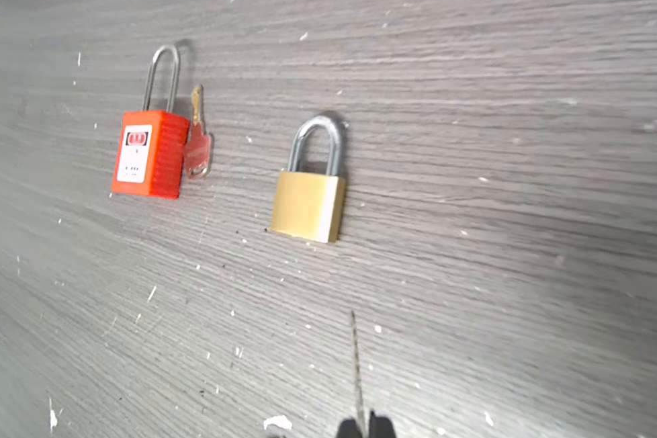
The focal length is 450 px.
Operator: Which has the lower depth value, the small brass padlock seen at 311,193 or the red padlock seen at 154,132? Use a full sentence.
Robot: Between the small brass padlock seen at 311,193 and the red padlock seen at 154,132, the one more in the foreground is the small brass padlock.
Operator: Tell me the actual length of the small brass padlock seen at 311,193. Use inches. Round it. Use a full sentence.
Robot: Lengthwise, the small brass padlock seen at 311,193 comes in at around 2 in.
